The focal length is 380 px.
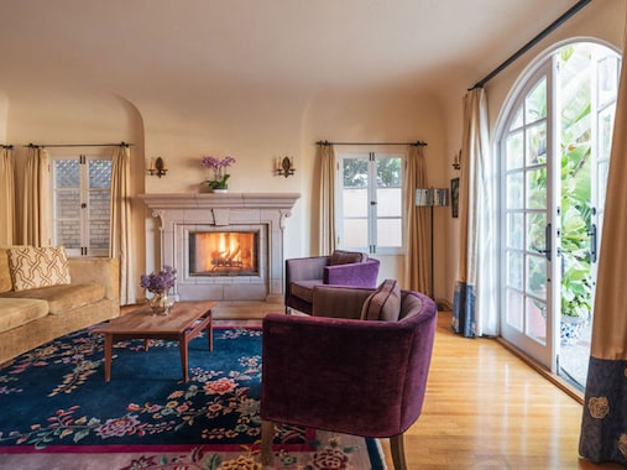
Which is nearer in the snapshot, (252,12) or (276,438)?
(276,438)

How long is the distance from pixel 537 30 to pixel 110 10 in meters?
3.26

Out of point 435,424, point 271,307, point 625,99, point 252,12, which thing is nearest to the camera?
point 625,99

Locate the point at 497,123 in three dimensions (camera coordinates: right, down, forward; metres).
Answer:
(1.75, -1.06, 3.56)

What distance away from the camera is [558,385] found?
268 cm

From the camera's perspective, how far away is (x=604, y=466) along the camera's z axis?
6.03ft

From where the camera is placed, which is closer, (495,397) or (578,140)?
(495,397)

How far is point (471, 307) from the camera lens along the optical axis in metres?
3.77

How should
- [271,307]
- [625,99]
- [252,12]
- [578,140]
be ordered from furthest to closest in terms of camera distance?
1. [271,307]
2. [578,140]
3. [252,12]
4. [625,99]

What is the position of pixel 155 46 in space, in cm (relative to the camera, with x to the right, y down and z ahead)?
(-145, -173, 348)

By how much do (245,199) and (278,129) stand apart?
3.48ft

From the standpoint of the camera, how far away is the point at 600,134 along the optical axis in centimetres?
317

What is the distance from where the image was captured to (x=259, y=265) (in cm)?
528

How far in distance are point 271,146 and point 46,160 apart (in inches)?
123

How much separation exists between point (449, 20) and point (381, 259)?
3.10 meters

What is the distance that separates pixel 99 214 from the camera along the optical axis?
536 cm

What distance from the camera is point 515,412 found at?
2.35 meters

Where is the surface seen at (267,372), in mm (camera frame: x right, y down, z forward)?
(-213, 645, 1767)

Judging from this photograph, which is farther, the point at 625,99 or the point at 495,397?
the point at 495,397

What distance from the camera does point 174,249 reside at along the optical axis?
5178 millimetres

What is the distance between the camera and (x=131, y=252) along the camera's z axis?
5273mm

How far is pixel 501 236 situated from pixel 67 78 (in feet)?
16.4

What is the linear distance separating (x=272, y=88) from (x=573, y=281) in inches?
153
